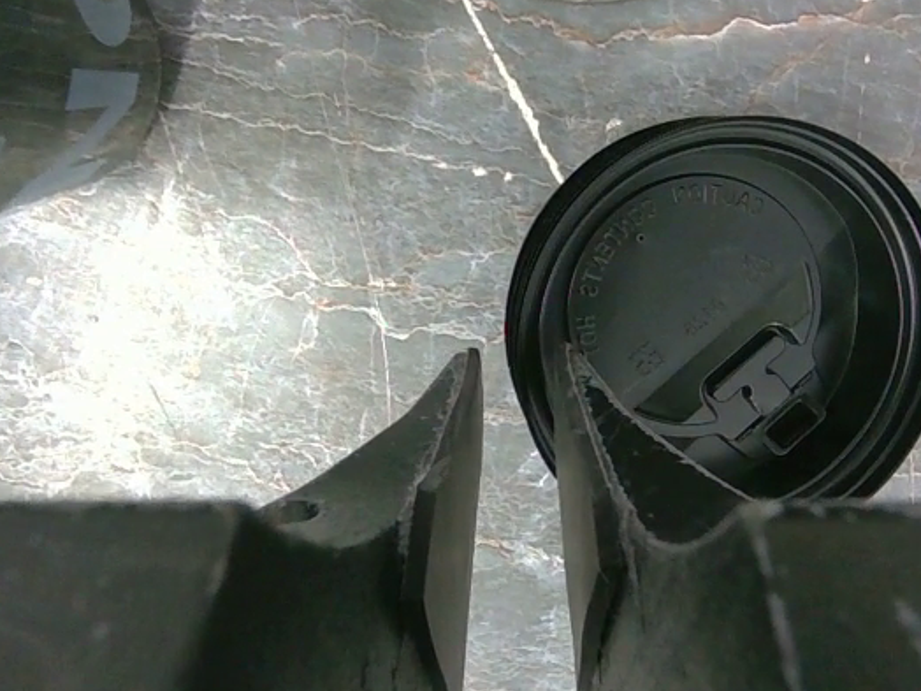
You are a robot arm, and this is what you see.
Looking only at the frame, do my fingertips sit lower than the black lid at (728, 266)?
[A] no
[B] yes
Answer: B
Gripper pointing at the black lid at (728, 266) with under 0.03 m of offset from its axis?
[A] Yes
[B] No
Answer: B
